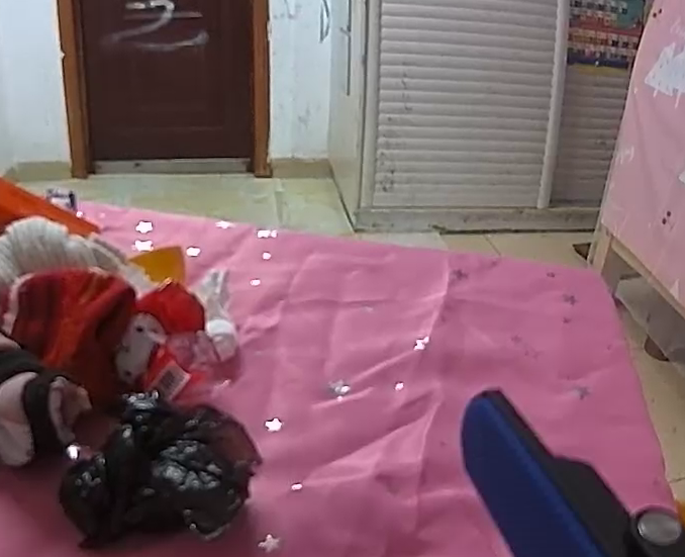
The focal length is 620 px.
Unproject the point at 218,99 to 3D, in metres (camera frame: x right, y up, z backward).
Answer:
(-0.518, 0.768, -2.559)

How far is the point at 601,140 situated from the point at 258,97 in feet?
4.711

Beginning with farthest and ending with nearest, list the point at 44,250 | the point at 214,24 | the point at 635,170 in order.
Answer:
the point at 214,24, the point at 635,170, the point at 44,250

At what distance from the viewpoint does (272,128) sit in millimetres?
2649

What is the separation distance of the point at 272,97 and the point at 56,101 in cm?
95.0

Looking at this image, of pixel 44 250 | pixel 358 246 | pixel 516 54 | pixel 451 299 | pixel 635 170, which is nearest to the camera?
pixel 44 250

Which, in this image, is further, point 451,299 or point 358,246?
point 358,246

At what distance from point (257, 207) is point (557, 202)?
46.61 inches

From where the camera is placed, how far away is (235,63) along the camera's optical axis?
249.8 cm

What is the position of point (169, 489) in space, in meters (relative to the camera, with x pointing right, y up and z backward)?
(-0.054, -0.071, -0.192)

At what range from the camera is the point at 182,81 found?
2.501 m

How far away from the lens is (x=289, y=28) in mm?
2431

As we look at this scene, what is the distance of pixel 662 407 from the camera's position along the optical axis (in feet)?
4.634

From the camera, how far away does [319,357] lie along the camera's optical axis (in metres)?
0.321

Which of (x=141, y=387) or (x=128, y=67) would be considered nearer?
(x=141, y=387)

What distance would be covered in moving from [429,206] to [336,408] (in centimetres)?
202.2

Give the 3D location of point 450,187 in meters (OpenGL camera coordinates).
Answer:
(0.396, 0.321, -2.227)

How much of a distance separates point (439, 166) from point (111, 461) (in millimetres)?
2081

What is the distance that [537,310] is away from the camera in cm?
37.2

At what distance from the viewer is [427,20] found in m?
1.921

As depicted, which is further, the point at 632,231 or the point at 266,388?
the point at 632,231

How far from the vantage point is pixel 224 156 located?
105.60 inches

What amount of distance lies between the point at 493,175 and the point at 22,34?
2.001 meters
